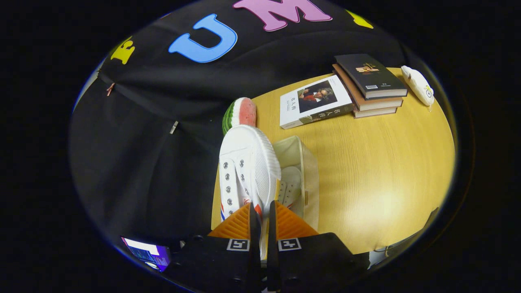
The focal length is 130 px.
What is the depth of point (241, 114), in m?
0.524
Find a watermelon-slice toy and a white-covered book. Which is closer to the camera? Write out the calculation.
Watermelon-slice toy: at (240, 114), depth ≈ 52.0 cm
White-covered book: at (313, 101), depth ≈ 41.1 cm
Comparison: 41.1 < 52.0
Answer: white-covered book
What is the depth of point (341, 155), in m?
0.355
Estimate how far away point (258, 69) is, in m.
0.586
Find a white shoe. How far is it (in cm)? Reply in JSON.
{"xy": [246, 170], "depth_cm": 15.0}
